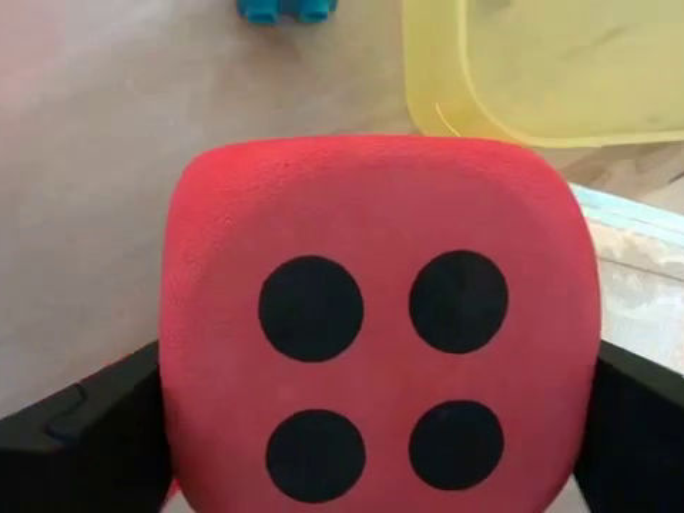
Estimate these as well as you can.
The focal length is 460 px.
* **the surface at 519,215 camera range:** 7.8 centimetres
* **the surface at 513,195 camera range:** 7.7 centimetres
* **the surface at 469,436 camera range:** 8.0 centimetres
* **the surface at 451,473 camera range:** 8.0 centimetres
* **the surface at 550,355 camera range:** 8.0 centimetres
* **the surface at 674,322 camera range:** 14.8 centimetres
